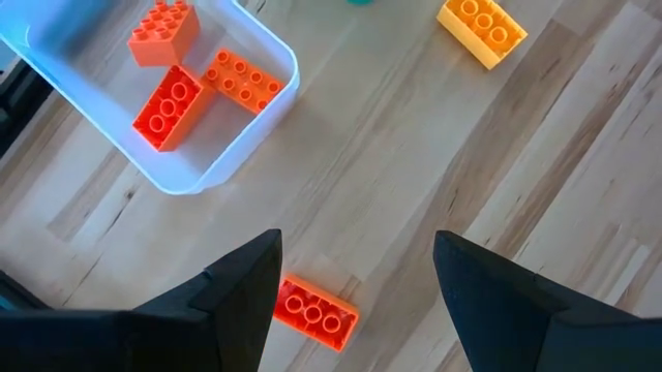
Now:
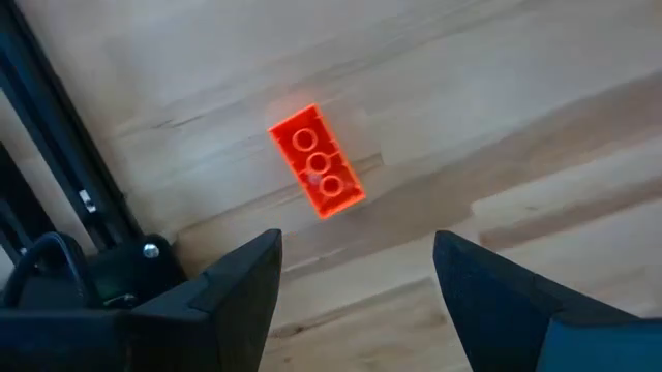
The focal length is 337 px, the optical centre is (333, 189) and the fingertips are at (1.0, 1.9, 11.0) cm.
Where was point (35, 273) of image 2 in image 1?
out of view
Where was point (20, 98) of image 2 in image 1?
out of view
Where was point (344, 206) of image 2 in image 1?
[349, 333]
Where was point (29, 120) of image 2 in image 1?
out of view
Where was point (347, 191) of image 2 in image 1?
[344, 321]
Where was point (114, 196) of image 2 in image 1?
out of view
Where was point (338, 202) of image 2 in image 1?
[344, 332]
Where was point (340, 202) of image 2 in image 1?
[345, 332]
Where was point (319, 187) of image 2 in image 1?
[322, 327]
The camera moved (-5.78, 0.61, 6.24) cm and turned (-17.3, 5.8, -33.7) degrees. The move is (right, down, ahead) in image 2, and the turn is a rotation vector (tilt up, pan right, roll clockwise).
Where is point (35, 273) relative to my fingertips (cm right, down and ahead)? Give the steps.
In image 1: out of view, so can't triangulate
Depth ~ 21.5 cm
Right of the camera ~ -19.3 cm
Down from the camera ~ 5.5 cm
From the fingertips = (right, down, depth) - fingertips = (-19.3, 5.5, 21.5) - (1.0, 1.9, 11.0) = (-20.3, 3.6, 10.5) cm
Between the fingers? no
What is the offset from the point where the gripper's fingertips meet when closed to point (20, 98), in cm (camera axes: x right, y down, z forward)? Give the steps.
In image 1: out of view, so can't triangulate
Depth ~ 19.0 cm
Right of the camera ~ -17.9 cm
Down from the camera ~ -5.2 cm
From the fingertips = (right, down, depth) - fingertips = (-17.9, -5.2, 19.0) - (1.0, 1.9, 11.0) = (-18.9, -7.1, 8.0) cm
Between the fingers? no
